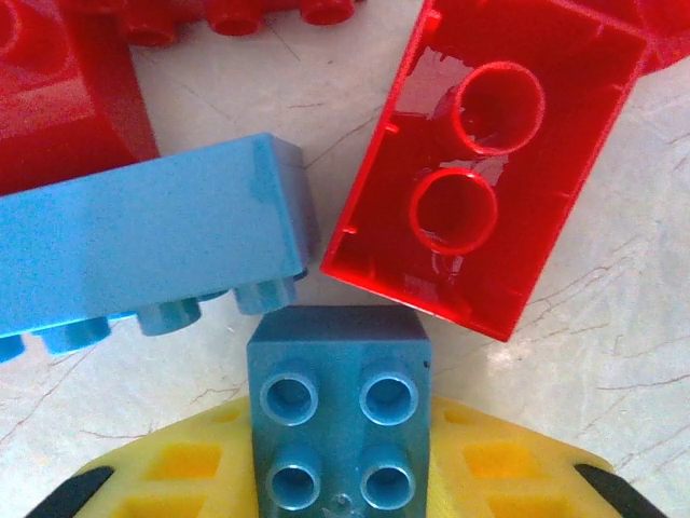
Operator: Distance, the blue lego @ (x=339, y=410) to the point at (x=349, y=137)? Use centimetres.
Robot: 5.1 centimetres.
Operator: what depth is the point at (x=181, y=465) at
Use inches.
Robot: 2.7 inches.
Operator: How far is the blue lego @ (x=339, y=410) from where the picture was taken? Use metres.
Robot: 0.072 metres.
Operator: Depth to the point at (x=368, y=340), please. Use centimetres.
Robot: 7.1 centimetres.
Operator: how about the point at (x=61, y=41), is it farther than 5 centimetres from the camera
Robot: Yep.
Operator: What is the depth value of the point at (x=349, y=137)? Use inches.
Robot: 3.3 inches.
